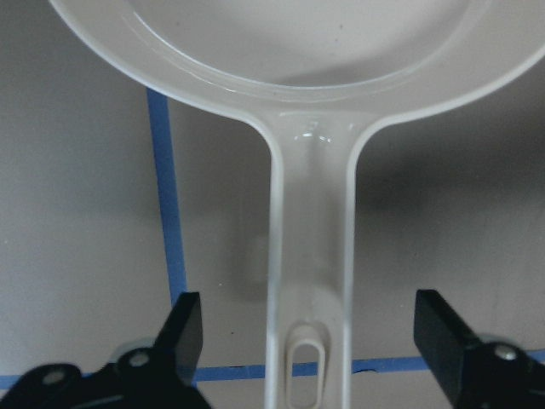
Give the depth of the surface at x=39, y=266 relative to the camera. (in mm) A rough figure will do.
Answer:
~223 millimeters
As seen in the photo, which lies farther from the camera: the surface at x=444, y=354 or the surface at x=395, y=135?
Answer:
the surface at x=395, y=135
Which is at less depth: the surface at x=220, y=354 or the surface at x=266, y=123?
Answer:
the surface at x=266, y=123
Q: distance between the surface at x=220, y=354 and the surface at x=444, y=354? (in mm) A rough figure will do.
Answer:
~156 millimeters
